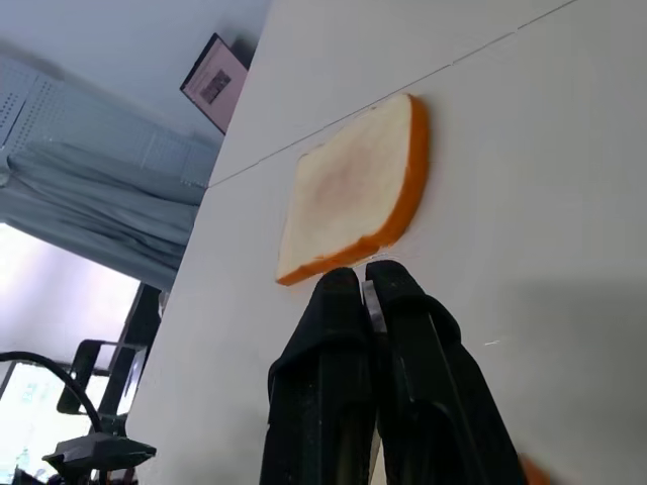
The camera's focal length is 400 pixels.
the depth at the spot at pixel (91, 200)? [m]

1.143 m

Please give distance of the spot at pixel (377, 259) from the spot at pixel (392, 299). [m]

0.154 m

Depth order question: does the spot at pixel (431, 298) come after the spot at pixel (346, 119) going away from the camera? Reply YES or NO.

NO

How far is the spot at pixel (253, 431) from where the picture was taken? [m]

0.266 m

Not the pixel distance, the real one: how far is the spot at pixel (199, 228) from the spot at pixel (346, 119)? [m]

0.350 m

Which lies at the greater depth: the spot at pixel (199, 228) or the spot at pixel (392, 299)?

the spot at pixel (199, 228)

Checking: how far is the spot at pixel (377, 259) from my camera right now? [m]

0.225 m

